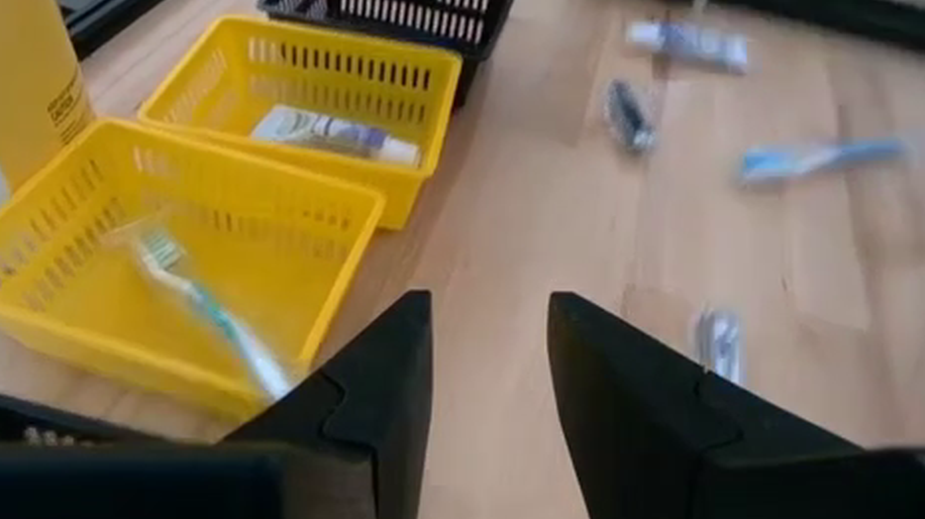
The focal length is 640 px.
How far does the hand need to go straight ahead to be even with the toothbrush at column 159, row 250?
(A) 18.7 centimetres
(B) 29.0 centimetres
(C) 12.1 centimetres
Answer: A
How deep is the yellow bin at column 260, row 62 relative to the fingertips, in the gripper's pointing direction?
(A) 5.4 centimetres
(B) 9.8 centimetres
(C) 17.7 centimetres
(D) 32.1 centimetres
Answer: D
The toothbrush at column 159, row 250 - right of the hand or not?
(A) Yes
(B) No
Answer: B
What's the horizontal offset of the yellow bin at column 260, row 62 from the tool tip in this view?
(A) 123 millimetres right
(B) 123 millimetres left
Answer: B
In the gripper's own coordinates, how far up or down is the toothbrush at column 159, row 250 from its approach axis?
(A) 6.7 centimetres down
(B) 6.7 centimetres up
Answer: A
